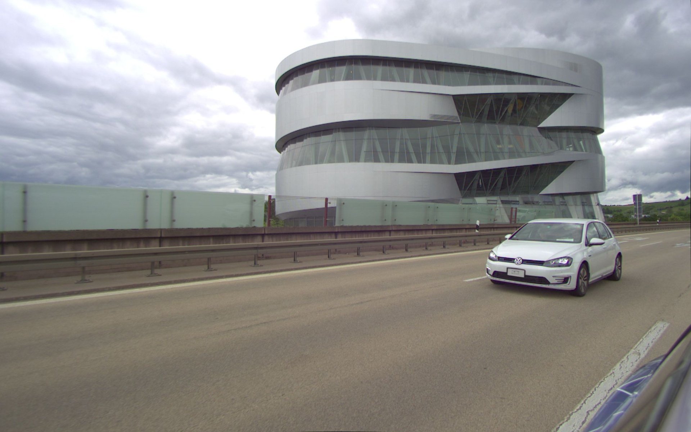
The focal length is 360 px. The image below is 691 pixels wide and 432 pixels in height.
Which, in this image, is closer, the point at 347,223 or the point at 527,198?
the point at 347,223

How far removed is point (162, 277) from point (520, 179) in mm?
75836

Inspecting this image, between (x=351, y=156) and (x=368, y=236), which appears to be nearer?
(x=368, y=236)

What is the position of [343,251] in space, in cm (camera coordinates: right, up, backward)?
(8, -142, -1345)

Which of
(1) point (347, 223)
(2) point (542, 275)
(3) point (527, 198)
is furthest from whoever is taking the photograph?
(3) point (527, 198)

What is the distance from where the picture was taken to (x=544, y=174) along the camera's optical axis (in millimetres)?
74321

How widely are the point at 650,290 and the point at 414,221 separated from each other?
965 centimetres

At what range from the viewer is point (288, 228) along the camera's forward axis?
464 inches

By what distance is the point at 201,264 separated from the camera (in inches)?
396

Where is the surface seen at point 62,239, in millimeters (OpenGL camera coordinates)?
(-6248, -595, -8026)

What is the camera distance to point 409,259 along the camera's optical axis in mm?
12235

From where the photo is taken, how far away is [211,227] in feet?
33.4

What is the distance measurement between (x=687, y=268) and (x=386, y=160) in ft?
177

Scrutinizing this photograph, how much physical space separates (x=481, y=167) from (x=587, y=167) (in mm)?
29651

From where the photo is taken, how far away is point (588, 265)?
674cm

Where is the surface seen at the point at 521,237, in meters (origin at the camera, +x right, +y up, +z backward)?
(4.00, -0.54, -7.93)

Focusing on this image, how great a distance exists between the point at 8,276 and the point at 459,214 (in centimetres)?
1715

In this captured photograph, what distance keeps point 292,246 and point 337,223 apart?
3.20 meters

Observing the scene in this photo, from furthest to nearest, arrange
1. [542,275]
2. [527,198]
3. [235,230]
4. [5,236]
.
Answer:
[527,198] → [235,230] → [5,236] → [542,275]

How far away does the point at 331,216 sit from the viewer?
13.2m

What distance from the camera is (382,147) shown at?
63446 millimetres

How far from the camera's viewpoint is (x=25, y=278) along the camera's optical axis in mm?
7659

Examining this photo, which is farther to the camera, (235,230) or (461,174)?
(461,174)
